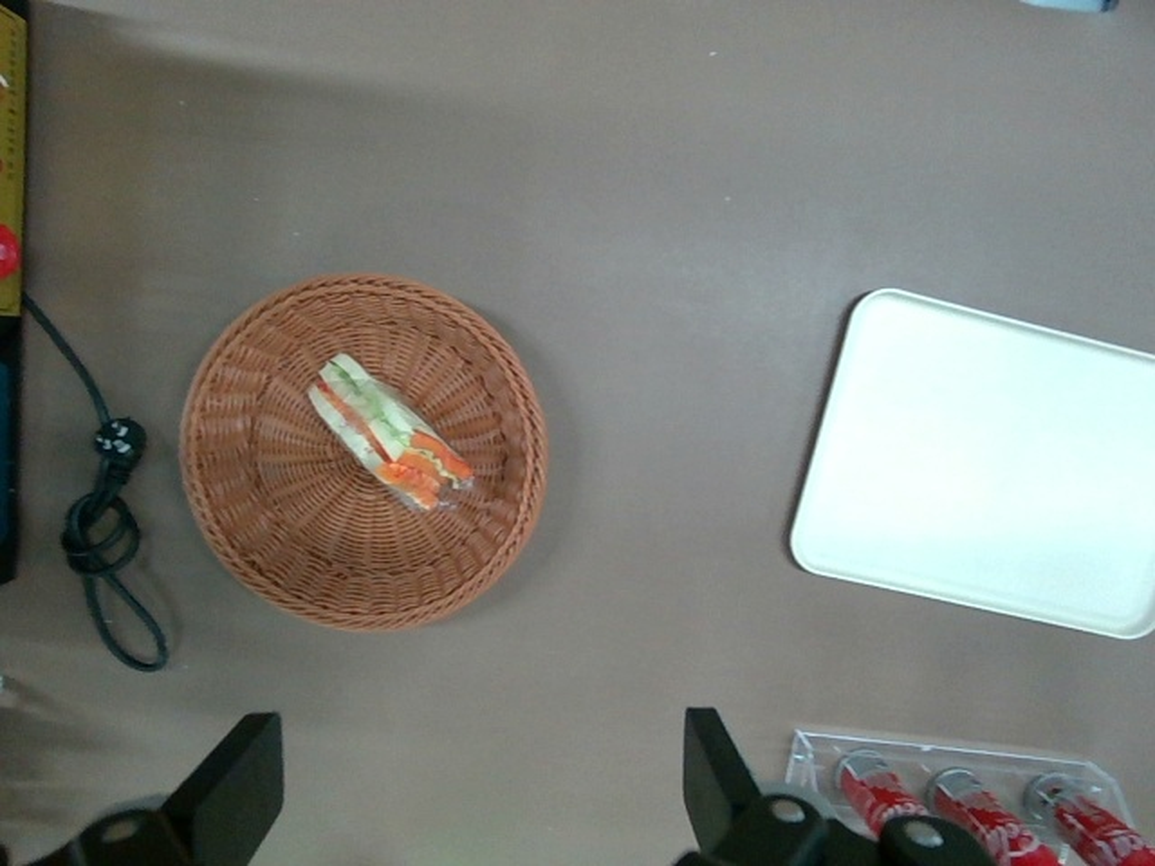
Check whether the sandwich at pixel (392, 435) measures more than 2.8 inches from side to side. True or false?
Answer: False.
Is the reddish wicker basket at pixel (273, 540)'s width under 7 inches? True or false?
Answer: False.
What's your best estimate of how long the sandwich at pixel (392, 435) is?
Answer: 5.7 inches.
